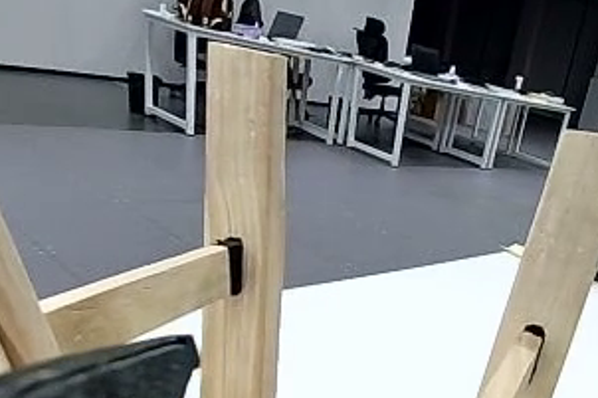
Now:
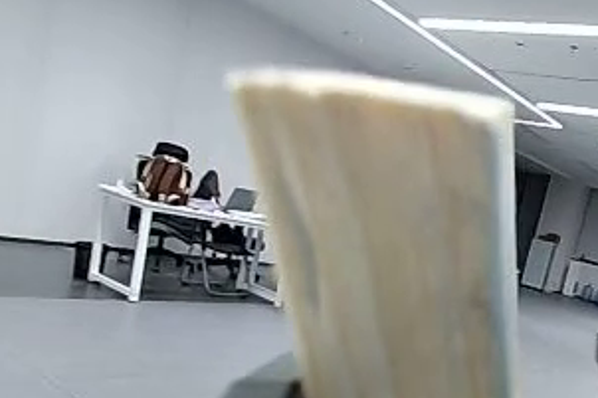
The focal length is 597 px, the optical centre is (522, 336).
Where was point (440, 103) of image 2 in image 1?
moved
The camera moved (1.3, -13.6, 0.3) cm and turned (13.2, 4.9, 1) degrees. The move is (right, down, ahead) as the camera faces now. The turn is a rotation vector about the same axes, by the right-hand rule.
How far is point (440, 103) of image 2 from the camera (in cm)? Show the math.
Match in image 1: it moved, so can't triangulate
Depth by eye ≈ 6.0 cm
